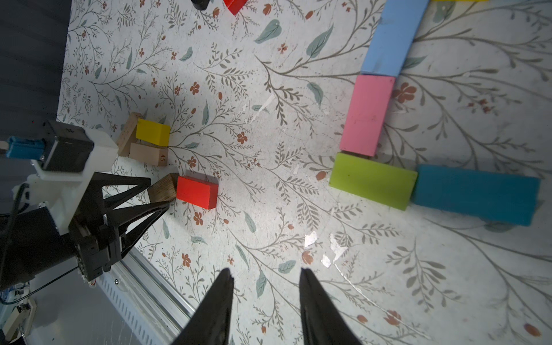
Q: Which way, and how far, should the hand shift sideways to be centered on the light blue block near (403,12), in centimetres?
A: right by 10.3 centimetres
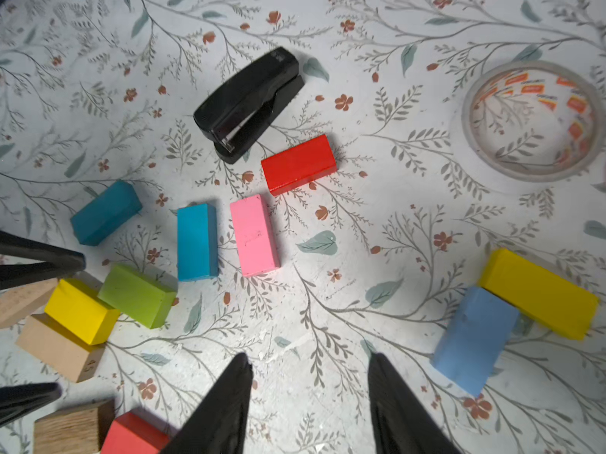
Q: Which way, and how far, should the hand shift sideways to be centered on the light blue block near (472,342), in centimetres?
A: right by 10.6 centimetres
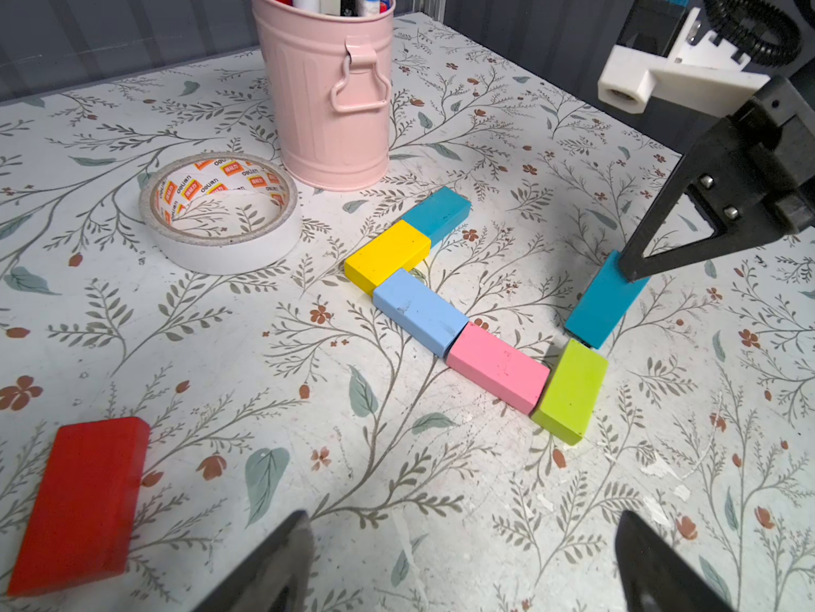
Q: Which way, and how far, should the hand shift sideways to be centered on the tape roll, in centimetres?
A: left by 18.2 centimetres
